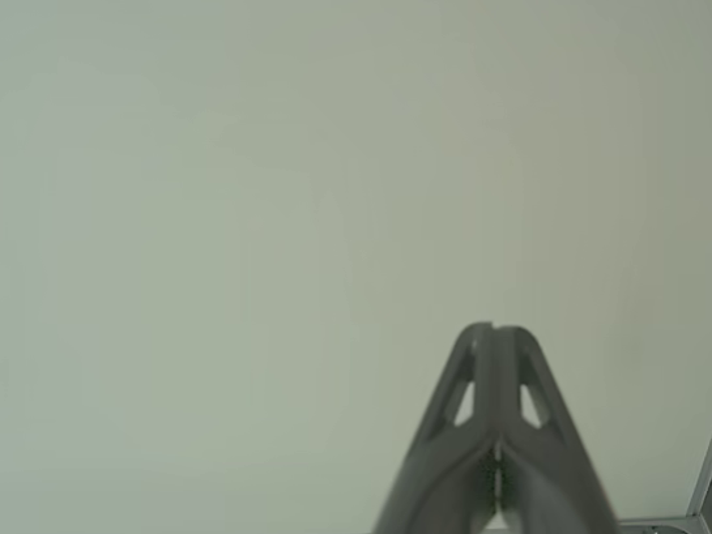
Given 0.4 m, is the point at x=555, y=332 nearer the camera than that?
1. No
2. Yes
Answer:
1. No
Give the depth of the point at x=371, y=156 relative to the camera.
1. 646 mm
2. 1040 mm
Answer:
1. 646 mm
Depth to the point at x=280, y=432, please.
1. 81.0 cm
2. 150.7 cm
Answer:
1. 81.0 cm
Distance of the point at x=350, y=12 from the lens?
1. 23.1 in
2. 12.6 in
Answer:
1. 23.1 in
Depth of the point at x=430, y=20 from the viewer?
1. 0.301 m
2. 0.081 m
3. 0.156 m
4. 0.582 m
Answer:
4. 0.582 m
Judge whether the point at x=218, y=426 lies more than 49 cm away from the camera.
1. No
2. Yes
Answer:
2. Yes
